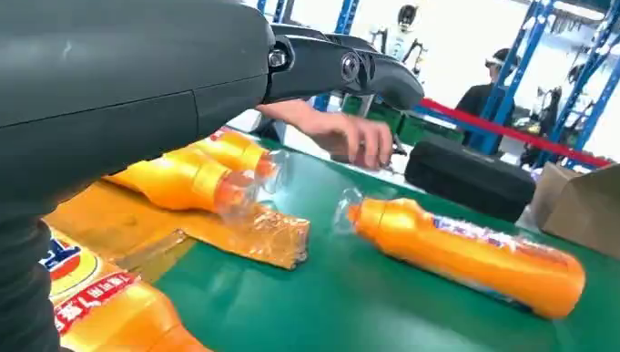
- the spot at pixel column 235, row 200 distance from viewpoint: 418 millimeters
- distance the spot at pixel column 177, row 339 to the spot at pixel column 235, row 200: 215 millimeters
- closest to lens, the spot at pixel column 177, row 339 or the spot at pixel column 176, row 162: The spot at pixel column 177, row 339
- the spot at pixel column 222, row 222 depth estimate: 446 millimeters
